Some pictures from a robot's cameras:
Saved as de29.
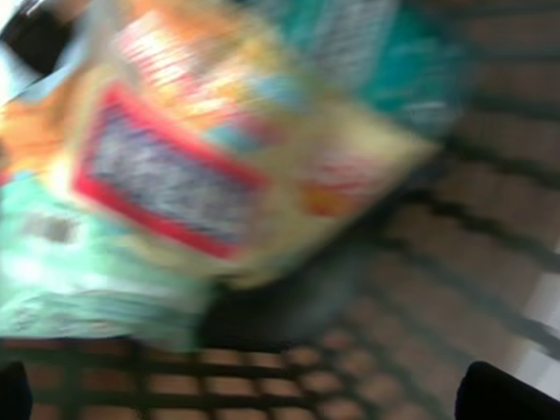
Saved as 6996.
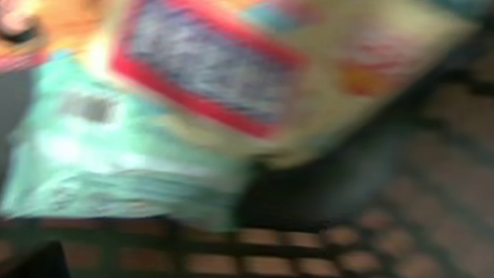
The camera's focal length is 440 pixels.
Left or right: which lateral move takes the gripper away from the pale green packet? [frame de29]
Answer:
right
